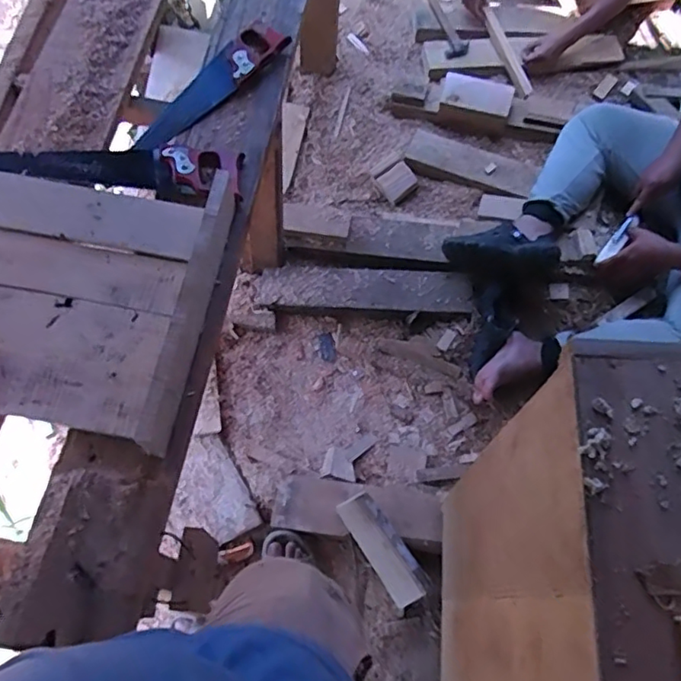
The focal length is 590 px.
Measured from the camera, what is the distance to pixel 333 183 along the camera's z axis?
5.799ft

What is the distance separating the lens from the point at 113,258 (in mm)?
872

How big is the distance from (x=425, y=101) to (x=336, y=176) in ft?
1.129

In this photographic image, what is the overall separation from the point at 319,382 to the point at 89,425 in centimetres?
81.5

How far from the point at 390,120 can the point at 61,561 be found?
4.993 feet

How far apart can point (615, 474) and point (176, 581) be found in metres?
0.624

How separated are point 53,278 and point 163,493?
1.180 ft

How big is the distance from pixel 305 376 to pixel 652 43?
5.354ft

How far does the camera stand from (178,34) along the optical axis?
1.856m

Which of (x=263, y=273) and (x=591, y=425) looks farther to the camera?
(x=263, y=273)

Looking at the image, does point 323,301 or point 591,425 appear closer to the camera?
point 591,425

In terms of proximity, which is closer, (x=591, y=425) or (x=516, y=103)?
(x=591, y=425)

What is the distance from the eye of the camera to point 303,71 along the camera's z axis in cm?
180.7

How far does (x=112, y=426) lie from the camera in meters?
0.768

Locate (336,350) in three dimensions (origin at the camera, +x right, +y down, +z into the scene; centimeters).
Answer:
(-1.1, 2.7, 156.5)

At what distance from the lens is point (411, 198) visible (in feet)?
5.624

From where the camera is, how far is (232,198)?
904 mm

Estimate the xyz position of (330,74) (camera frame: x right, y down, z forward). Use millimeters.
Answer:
(-30, -834, 1843)

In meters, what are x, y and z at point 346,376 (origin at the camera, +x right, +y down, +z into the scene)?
(0.015, 0.095, 1.548)

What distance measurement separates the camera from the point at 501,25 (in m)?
1.910

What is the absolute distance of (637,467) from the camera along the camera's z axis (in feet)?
1.606

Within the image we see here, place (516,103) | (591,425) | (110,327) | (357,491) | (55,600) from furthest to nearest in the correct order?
(516,103)
(357,491)
(110,327)
(55,600)
(591,425)

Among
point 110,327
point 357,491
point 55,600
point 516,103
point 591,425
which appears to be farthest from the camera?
point 516,103
